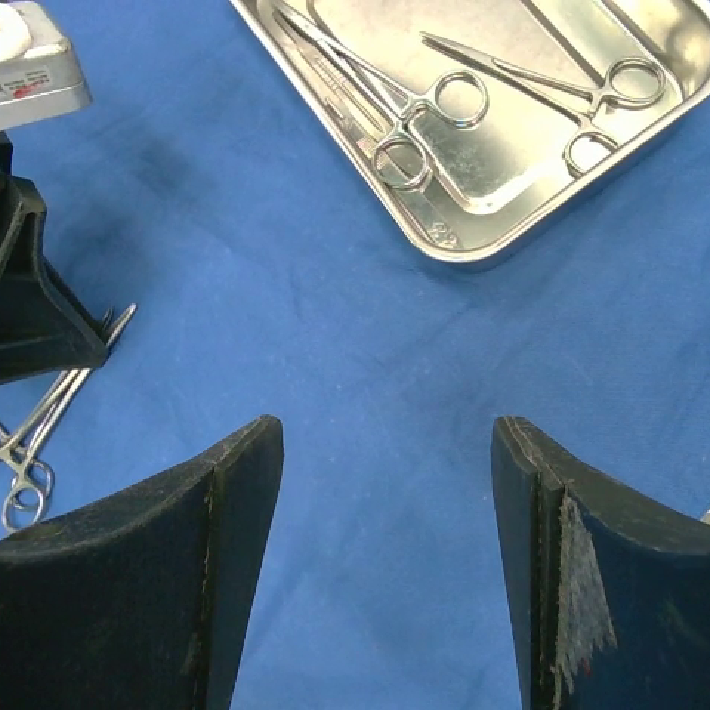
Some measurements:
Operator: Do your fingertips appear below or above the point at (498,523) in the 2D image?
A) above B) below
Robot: A
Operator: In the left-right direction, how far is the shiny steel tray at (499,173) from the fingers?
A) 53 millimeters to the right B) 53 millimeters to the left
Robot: A
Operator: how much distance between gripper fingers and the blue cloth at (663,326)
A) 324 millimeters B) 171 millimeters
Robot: B
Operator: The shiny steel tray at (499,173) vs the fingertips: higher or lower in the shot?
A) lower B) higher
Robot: B
